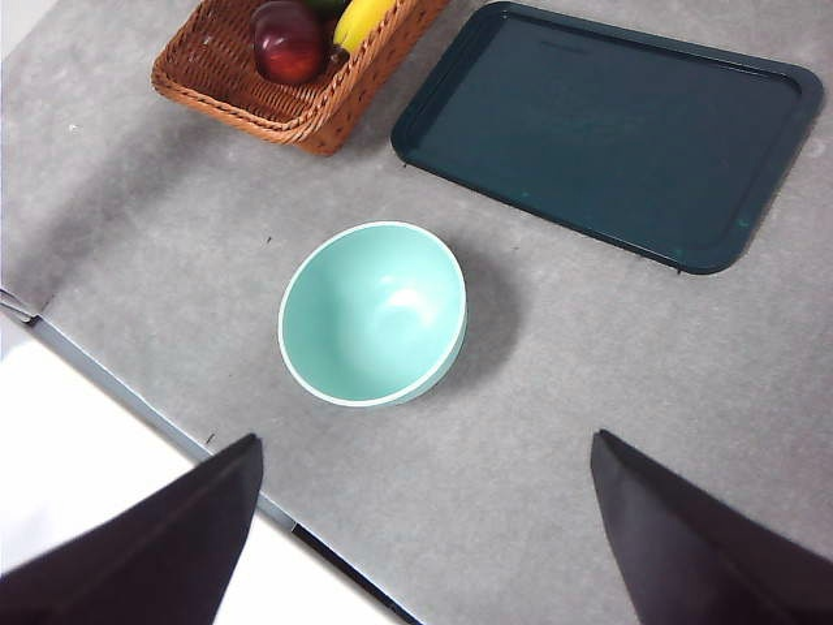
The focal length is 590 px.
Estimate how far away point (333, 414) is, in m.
0.390
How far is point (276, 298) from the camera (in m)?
0.441
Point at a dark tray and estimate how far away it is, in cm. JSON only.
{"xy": [612, 124], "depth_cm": 41.2}
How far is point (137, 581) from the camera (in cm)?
7.9
